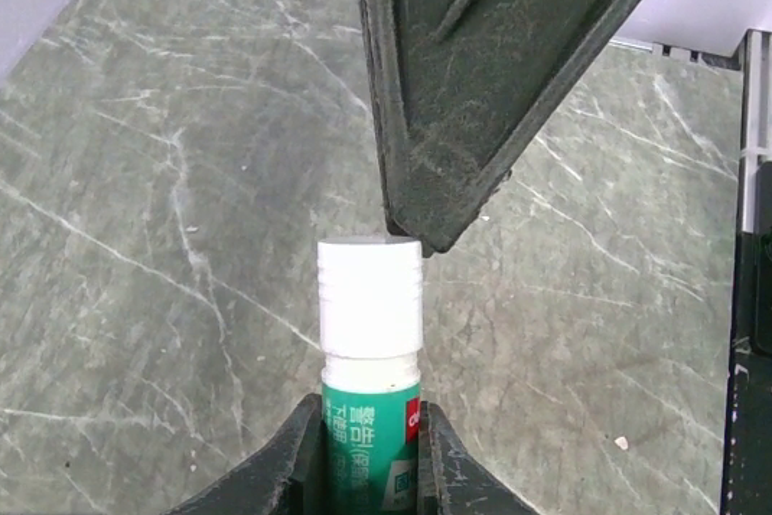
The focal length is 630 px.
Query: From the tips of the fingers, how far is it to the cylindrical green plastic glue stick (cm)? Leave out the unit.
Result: 5.0
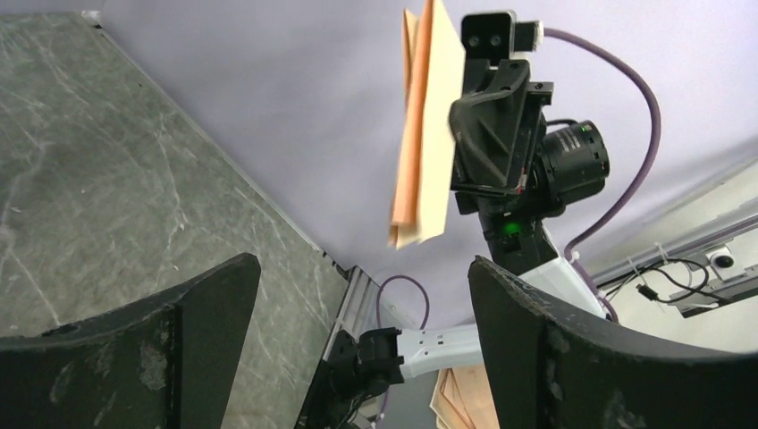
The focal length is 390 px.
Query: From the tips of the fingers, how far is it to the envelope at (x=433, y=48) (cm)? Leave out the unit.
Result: 10.5
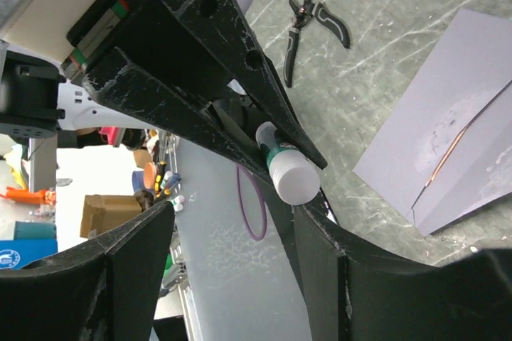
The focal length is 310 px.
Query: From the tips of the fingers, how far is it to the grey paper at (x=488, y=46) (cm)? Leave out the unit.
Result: 32.9
